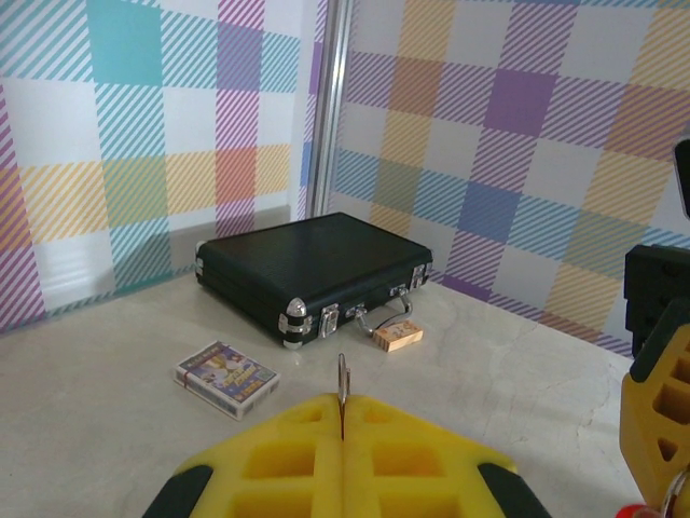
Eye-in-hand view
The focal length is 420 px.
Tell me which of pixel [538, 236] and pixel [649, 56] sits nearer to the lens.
pixel [649, 56]
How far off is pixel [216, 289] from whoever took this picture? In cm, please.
around 55.3 centimetres
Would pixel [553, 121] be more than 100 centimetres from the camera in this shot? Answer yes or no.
no
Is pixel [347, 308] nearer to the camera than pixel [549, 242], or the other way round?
pixel [347, 308]
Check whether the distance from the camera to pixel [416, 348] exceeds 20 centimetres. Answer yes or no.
yes
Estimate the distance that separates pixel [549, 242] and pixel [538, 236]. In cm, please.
around 1.8 centimetres
